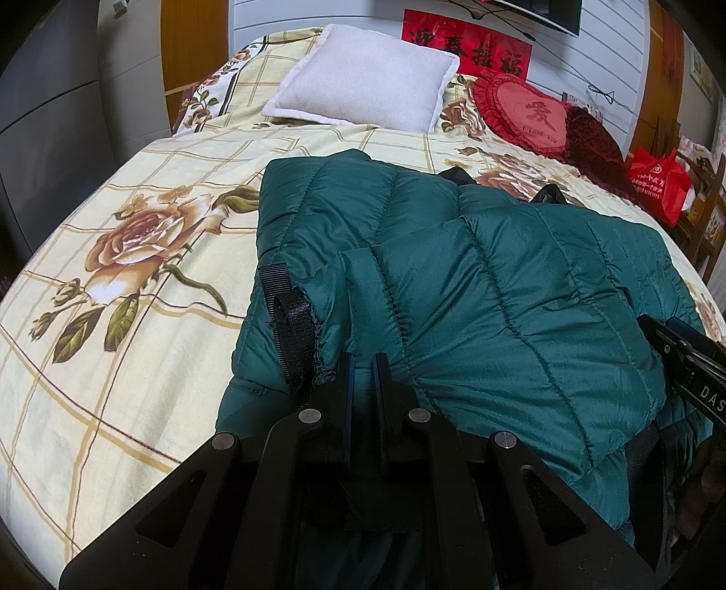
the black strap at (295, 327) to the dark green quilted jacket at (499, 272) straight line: 9.6 centimeters
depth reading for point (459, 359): 11.3 centimeters
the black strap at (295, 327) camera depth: 11.0 centimeters
